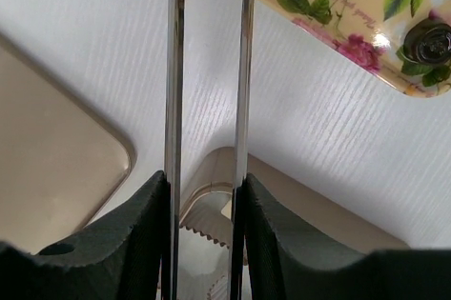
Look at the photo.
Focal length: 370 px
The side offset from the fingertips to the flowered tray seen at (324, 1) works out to 7.1cm to the right.
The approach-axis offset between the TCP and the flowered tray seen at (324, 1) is 12.4cm.
